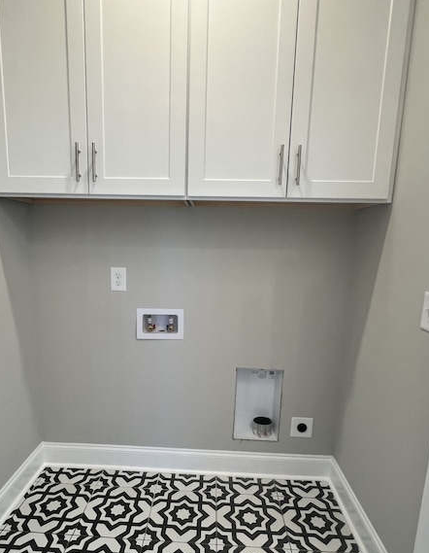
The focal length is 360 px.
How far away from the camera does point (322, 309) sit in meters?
1.99

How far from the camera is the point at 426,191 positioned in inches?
53.8

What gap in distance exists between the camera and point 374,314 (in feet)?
5.58

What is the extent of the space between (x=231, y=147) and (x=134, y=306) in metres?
0.97

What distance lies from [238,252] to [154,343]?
684 millimetres

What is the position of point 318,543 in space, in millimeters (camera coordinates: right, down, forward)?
(469, 1214, 1645)

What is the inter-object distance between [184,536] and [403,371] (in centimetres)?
120

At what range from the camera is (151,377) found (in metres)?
2.04

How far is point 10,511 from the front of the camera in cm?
170

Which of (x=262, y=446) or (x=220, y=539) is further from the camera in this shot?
(x=262, y=446)

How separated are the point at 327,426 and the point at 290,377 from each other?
14.2 inches

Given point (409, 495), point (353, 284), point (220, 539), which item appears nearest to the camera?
point (409, 495)

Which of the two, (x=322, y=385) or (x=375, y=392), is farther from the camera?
(x=322, y=385)

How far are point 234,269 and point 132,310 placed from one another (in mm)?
602

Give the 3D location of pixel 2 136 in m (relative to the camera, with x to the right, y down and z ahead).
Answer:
(-0.92, -0.60, 1.55)

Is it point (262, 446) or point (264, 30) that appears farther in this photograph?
point (262, 446)

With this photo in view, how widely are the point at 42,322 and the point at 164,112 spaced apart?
129cm

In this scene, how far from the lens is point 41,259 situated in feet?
6.35

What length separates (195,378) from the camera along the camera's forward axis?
204 centimetres

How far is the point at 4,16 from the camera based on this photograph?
1.48 m

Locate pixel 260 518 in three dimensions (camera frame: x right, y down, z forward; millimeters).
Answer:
(222, 1189, 1765)

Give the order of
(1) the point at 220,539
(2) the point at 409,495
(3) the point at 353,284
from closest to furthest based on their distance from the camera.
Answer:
(2) the point at 409,495, (1) the point at 220,539, (3) the point at 353,284

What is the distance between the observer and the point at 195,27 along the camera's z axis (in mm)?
1498
